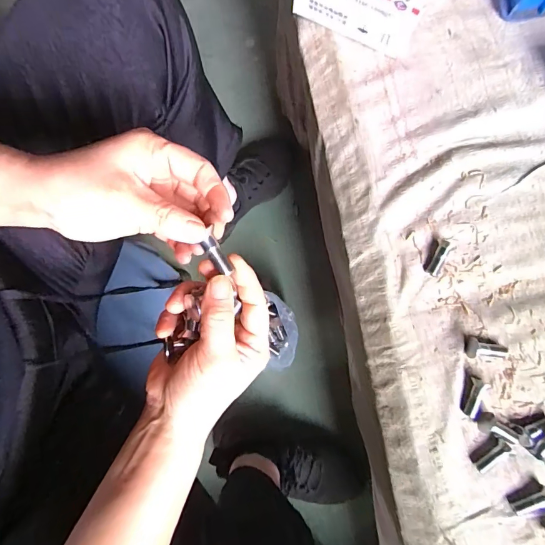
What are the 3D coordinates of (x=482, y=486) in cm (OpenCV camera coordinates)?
(19.3, 19.7, 34.7)

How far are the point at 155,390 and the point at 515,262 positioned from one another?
0.356 m

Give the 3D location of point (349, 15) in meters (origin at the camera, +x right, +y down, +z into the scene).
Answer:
(0.078, -0.259, 0.382)

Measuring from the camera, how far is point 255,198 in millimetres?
637

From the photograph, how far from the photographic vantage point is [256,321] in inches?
10.48

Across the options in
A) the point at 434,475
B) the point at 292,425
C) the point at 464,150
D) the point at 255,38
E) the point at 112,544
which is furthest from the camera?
the point at 255,38

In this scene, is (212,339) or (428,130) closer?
(212,339)

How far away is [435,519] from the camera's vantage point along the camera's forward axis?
0.348 m

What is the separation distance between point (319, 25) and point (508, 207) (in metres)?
0.278

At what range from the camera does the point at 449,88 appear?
1.312 feet

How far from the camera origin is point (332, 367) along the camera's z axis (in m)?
0.671

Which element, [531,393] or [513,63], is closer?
[531,393]

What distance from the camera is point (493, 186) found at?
0.386m

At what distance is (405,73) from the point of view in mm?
404

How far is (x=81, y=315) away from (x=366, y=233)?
1.052 ft

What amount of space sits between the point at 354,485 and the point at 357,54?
604mm

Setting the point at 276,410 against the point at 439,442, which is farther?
the point at 276,410

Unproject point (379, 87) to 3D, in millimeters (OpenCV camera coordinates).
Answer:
(113, -196, 400)

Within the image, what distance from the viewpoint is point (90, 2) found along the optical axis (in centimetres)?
28.3

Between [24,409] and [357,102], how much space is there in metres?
0.420

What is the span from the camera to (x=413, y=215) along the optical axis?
0.382m

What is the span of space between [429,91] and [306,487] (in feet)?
1.800

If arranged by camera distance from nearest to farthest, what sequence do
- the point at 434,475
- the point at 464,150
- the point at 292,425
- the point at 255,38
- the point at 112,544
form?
the point at 112,544
the point at 434,475
the point at 464,150
the point at 292,425
the point at 255,38
